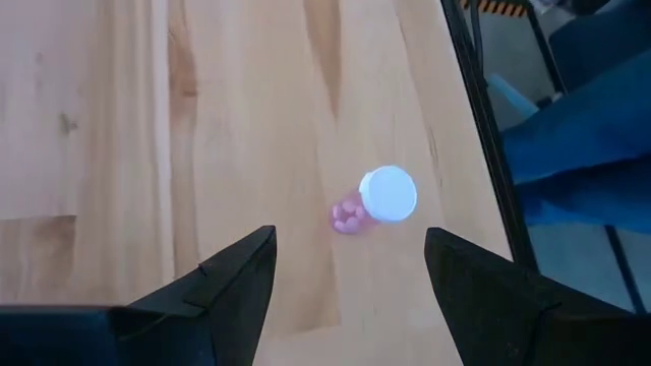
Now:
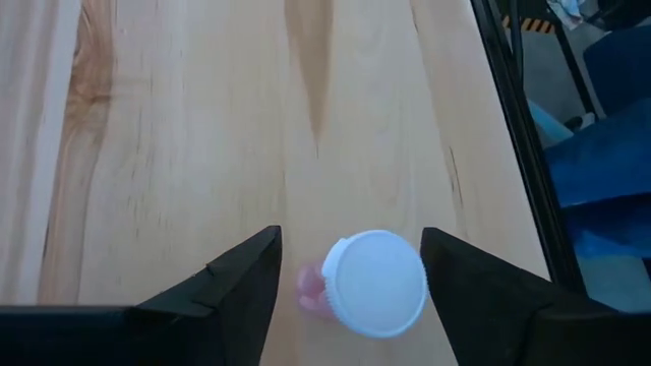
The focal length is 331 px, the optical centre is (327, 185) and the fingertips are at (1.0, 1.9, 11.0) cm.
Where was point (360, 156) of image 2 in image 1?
[366, 131]
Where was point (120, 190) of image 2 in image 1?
[212, 156]
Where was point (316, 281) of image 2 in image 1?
[344, 211]
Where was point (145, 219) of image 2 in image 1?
[230, 174]
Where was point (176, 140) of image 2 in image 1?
[243, 121]
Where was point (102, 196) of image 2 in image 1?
[201, 160]
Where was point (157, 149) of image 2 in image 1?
[230, 127]
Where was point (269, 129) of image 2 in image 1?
[302, 112]
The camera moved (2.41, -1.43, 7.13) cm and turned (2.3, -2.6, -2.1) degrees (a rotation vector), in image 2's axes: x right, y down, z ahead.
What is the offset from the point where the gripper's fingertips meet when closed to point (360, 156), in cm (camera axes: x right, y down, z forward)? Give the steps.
In image 1: (366, 131)
Lens distortion: small
Corrected for the turn = (366, 131) rotated by (-2.3, 2.6, 2.1) degrees = (383, 146)
Shift in x = 383 - 360 = 23 px
Pixels from centre = 383 - 327 = 56 px
Depth = (focal length · move right - pixels from centre · move ahead) / shift = (331 · 2.41 - 56 · 7.13) / 23 = (797.71 - 399.28) / 23 = 398.43 / 23 = 17.3 cm
Right of the camera = (x - centre x) · depth / focal length = (360 - 327) · 17.3 / 331 = 1.7 cm
Down from the camera = (y - centre y) · depth / focal length = (156 - 185) · 17.3 / 331 = -1.5 cm
From the fingertips = (right, down, depth) - fingertips = (1.7, -1.5, 17.3) - (1.0, 1.9, 11.0) = (0.7, -3.4, 6.3) cm
Between the fingers? no
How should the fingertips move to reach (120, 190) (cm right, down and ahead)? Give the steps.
In image 1: (212, 156)
Lens distortion: small
Corrected for the turn = (212, 156) rotated by (-2.3, 2.6, 2.1) degrees = (230, 166)
Shift in x = 230 - 120 = 110 px
Pixels from centre = 230 - 327 = -97 px
Depth = (focal length · move right - pixels from centre · move ahead) / shift = (331 · 2.41 - (-97) · 7.13) / 110 = (797.71 - (-691.61)) / 110 = 1489.32 / 110 = 13.5 cm
Right of the camera = (x - centre x) · depth / focal length = (120 - 327) · 13.5 / 331 = -8.4 cm
Down from the camera = (y - centre y) · depth / focal length = (190 - 185) · 13.5 / 331 = 0.2 cm
From the fingertips = (right, down, depth) - fingertips = (-8.4, 0.2, 13.5) - (1.0, 1.9, 11.0) = (-9.4, -1.7, 2.5) cm
Between the fingers? no
